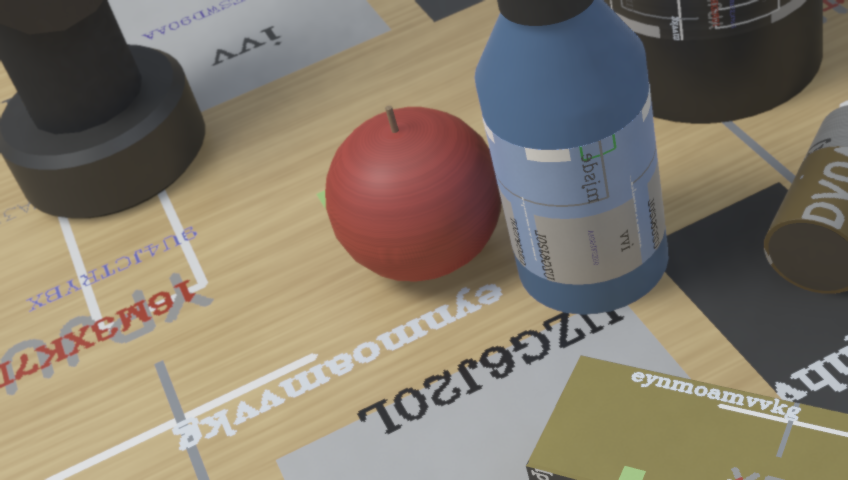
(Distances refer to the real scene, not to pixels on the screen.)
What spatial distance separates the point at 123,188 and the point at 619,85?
0.234 m

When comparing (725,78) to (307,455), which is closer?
(307,455)

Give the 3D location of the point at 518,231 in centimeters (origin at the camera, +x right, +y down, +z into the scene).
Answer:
(3.2, -0.3, 42.7)

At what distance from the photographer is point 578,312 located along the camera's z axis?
43.8cm

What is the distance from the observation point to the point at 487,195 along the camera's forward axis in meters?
0.440

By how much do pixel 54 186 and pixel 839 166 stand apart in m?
0.307

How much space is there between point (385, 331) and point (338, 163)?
0.062 meters

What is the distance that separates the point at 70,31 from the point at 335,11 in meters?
0.156

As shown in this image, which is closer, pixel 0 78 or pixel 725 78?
pixel 725 78

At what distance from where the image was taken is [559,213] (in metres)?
0.407

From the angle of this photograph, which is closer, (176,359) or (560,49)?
(560,49)

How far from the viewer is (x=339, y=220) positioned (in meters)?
0.442

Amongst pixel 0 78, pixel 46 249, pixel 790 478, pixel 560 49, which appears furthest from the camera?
pixel 0 78

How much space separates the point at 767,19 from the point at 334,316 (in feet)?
0.632

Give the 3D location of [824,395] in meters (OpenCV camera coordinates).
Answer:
(0.124, 0.048, 0.392)

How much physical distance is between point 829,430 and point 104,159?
0.307 meters

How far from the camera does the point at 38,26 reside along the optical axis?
475 mm

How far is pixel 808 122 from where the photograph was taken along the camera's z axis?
48.6 centimetres

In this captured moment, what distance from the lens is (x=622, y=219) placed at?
41.1 cm

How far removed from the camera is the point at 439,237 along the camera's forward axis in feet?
1.417

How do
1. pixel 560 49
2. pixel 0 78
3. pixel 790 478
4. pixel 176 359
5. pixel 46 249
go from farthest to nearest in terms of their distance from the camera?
pixel 0 78 > pixel 46 249 > pixel 176 359 > pixel 560 49 > pixel 790 478

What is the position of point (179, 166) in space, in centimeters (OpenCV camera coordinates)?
(-10.4, -3.1, 53.8)

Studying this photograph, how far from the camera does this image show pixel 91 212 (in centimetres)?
53.0
